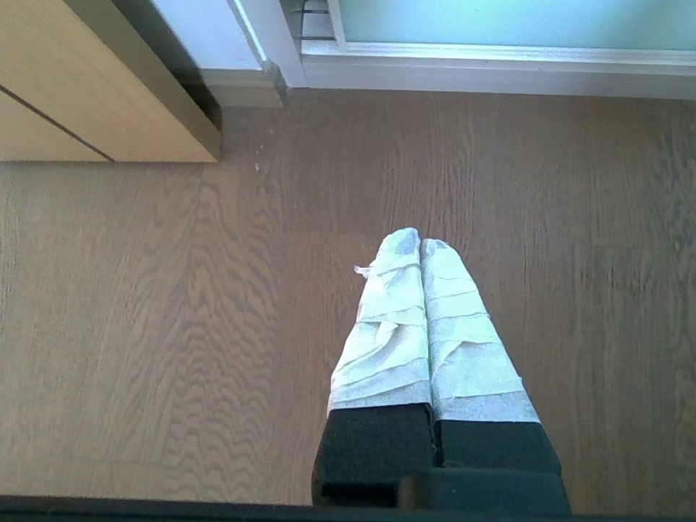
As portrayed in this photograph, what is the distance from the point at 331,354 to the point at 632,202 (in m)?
0.457

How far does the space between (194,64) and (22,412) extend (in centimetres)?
51.8

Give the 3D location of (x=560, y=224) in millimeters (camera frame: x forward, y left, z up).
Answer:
(623, -290, 50)

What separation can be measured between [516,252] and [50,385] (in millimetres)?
655

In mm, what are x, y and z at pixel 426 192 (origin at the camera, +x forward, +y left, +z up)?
(648, -110, 96)

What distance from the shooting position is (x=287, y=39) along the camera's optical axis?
58.7cm

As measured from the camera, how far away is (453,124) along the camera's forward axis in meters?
0.662

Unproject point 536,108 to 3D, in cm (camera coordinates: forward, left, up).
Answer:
(65.5, -26.9, 21.7)

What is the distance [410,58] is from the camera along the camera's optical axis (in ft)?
2.015

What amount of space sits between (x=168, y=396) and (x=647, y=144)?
0.739 m

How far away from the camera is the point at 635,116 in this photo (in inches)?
25.19

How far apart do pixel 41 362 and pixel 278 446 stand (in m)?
0.347

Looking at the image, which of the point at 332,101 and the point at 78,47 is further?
the point at 332,101

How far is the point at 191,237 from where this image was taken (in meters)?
0.666

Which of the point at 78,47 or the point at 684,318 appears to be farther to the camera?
the point at 684,318

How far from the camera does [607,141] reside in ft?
2.091

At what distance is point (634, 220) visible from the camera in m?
0.615

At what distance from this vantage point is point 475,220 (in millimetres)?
634

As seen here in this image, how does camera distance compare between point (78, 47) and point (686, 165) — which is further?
point (686, 165)

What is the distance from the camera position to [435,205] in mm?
643

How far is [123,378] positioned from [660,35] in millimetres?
804
